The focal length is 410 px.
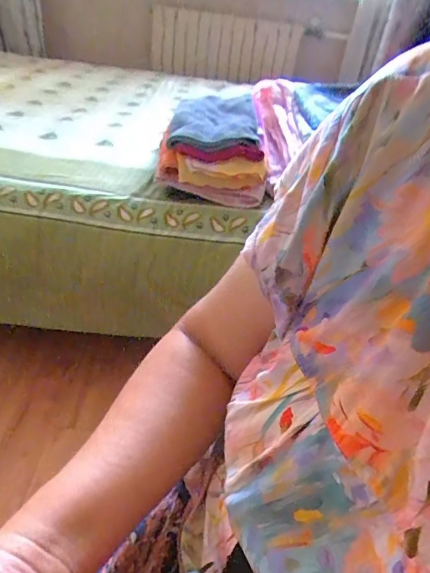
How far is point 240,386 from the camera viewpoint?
0.303 metres

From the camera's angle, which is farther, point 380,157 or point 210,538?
point 210,538

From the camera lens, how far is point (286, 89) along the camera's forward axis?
111.1 cm

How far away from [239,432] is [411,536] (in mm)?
114

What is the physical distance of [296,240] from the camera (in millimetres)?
244

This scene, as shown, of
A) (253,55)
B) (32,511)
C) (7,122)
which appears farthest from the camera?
(253,55)

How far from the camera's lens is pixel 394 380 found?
195 millimetres

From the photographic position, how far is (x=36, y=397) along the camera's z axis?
1026mm

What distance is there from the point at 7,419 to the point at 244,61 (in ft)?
6.448

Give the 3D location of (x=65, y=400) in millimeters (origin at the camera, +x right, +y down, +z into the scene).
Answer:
(-383, 293, 1058)

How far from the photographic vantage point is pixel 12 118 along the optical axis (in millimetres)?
1170

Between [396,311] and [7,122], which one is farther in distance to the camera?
[7,122]

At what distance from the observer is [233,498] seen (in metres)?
0.243

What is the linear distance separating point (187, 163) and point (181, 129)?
9.2 centimetres

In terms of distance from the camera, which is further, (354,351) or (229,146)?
(229,146)

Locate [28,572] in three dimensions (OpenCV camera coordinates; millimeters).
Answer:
(-100, 154, 222)

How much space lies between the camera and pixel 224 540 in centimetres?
27.6

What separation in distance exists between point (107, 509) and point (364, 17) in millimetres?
2215

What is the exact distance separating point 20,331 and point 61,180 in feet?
1.241

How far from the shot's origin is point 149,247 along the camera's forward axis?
0.852m

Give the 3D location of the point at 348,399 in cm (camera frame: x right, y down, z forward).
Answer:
(6.7, 5.7, 20.7)

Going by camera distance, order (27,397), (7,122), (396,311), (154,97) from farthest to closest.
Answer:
(154,97) → (7,122) → (27,397) → (396,311)

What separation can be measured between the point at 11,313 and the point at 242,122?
679 mm
